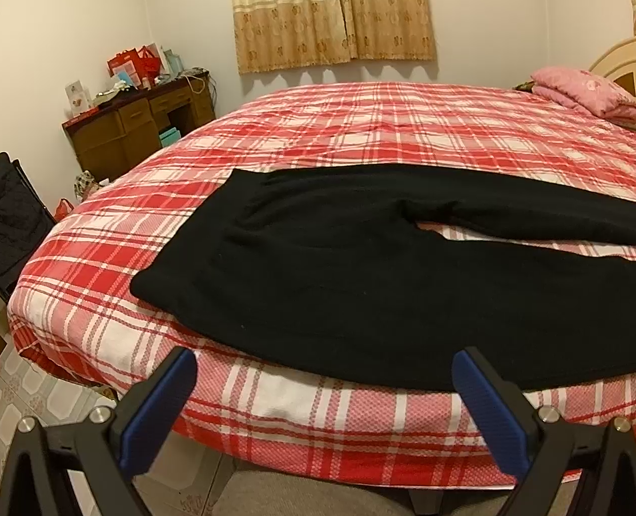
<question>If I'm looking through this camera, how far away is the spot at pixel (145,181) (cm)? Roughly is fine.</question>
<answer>About 48 cm.</answer>
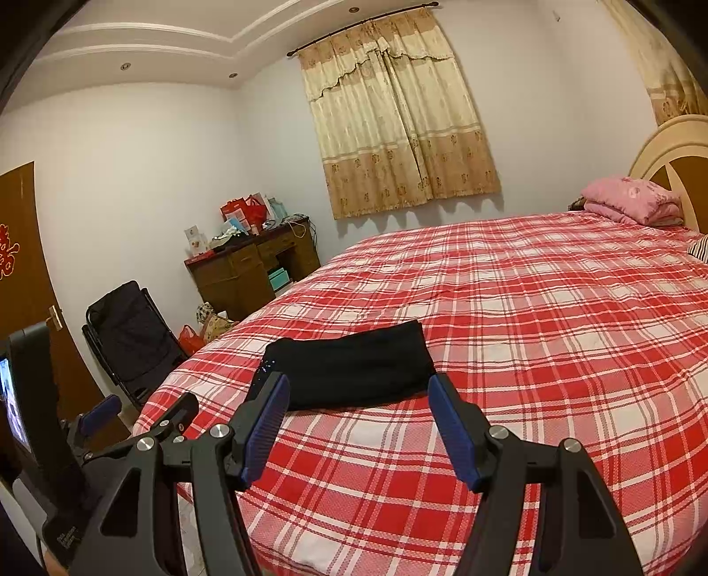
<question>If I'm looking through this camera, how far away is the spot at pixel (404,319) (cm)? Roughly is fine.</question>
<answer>About 56 cm.</answer>
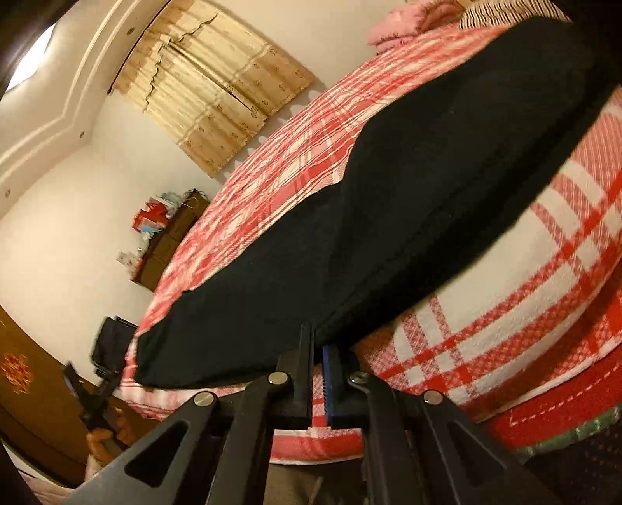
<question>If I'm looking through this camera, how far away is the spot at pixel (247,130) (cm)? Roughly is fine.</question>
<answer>About 207 cm.</answer>
